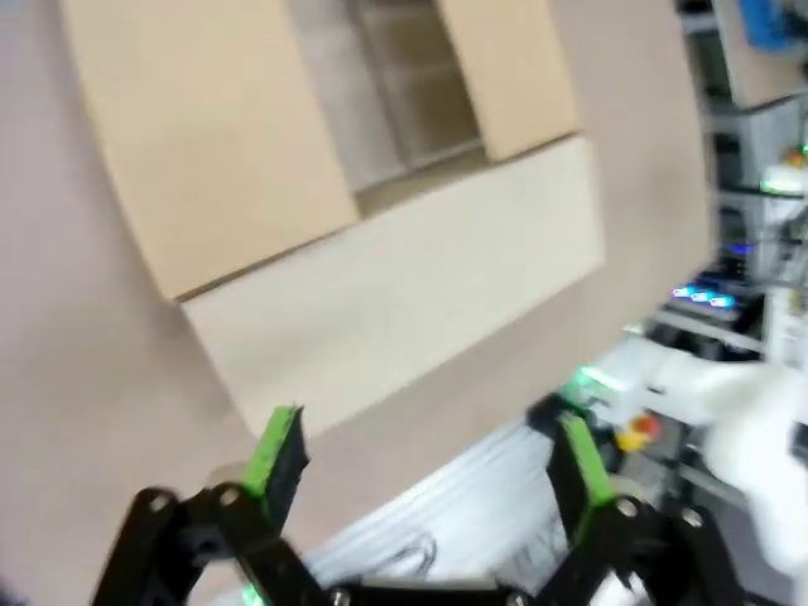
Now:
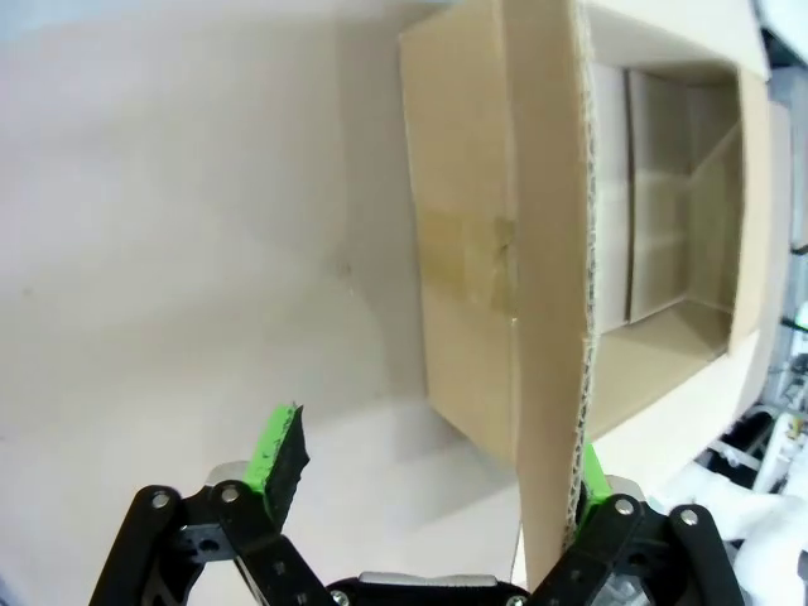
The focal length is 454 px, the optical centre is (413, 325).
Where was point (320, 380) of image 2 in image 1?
[75, 308]
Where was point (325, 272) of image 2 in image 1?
[58, 221]
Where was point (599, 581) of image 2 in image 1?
on the gripper
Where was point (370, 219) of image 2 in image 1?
[84, 169]
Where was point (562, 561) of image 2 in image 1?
on the gripper
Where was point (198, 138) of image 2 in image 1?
out of view
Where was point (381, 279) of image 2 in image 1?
[103, 213]
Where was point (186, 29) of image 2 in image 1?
out of view
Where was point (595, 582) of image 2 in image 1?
on the gripper
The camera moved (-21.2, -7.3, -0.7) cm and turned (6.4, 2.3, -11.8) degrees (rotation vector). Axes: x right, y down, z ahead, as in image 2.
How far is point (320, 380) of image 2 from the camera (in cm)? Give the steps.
Match in image 1: (75, 308)
Lens distortion: too large to triangulate
Depth by eye: about 28.9 cm
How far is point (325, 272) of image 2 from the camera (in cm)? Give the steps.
Match in image 1: (58, 221)
Lens distortion: too large to triangulate
Depth by eye: about 27.7 cm
